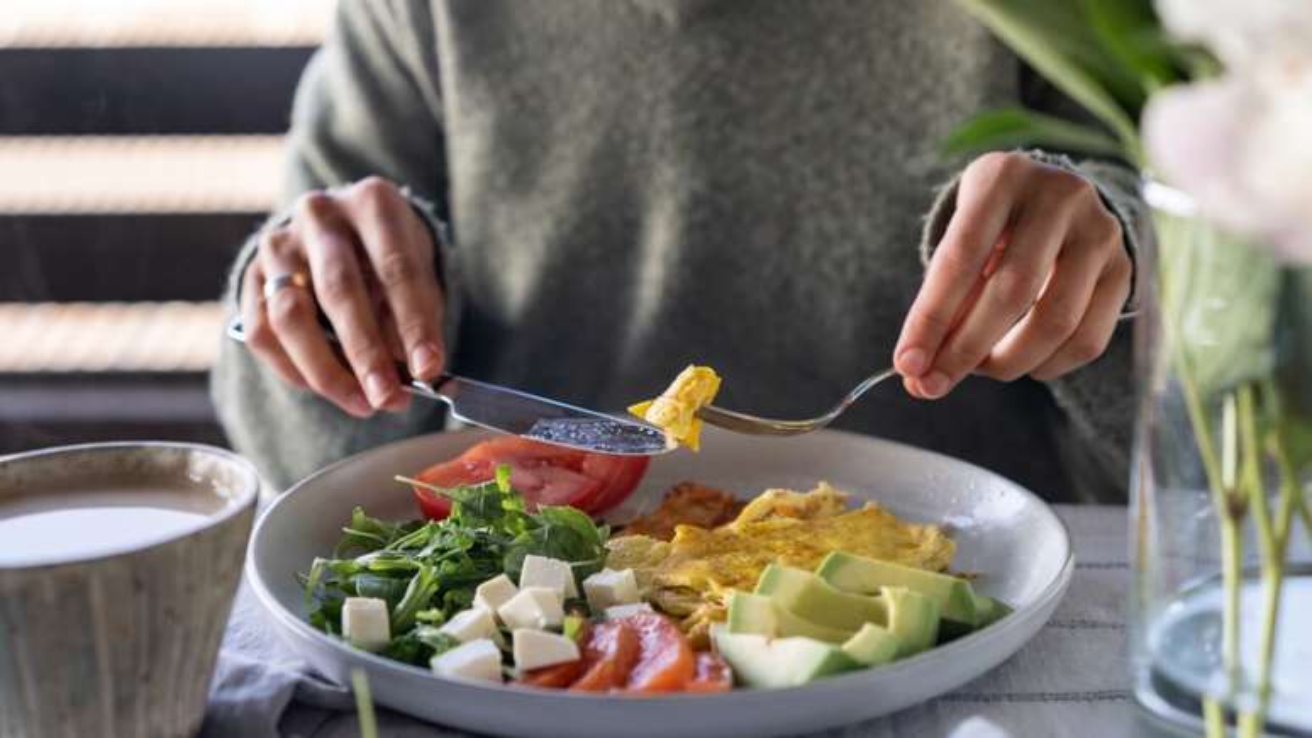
Q1. Looking at this picture, how long is the red tomato wedge near (536, 475) in centimeters? Format: JSON
A1. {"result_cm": 8.1}

Q2. What distance is the silver fork near (819, 419) from the camera at in centimeters? Format: JSON
A2. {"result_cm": 87.8}

Q3. How wide is the sweater cuff near (1094, 173) from the gripper's point of view in centimeters? Format: JSON
A3. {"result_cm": 8.2}

Q4. hey which is further back, the avocado slice near (902, 575) or the metal knife
Format: JSON
A4. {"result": "metal knife"}

